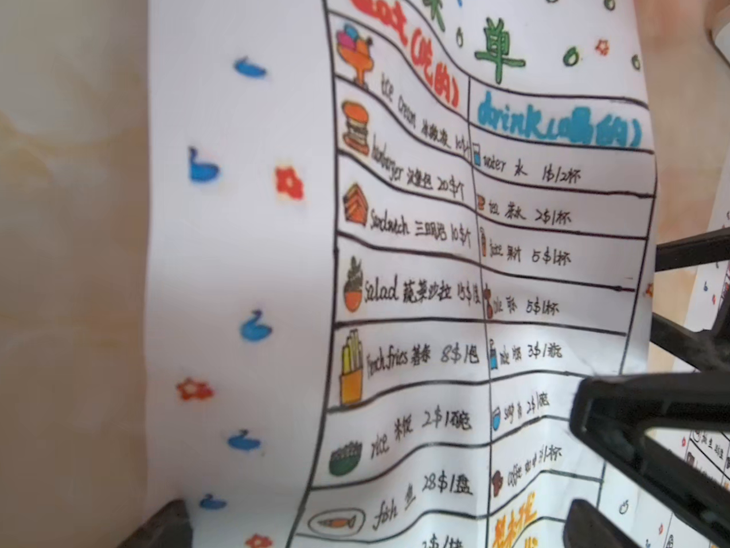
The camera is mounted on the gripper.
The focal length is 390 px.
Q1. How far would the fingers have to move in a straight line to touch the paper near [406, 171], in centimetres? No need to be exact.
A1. Something like 8 centimetres.

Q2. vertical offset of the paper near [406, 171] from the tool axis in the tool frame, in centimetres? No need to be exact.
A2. Shift 7 centimetres up.

